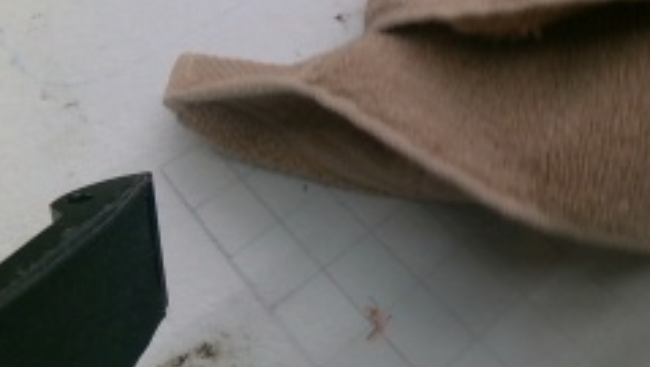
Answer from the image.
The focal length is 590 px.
pixel x=618, y=178 to the towel located at x=624, y=112 dist: 0.015 metres
pixel x=485, y=292 vs the towel located at x=624, y=112 farther: Pixel x=485, y=292
pixel x=159, y=20-pixel x=569, y=286 closer to camera: Pixel x=569, y=286
pixel x=515, y=262 camera depth: 0.179 metres
pixel x=618, y=178 distance to camera: 0.130 metres
camera depth of pixel x=401, y=224: 0.192 metres
pixel x=126, y=346 camera depth: 0.089 metres
dist pixel x=515, y=262 to pixel x=485, y=292: 0.014 metres
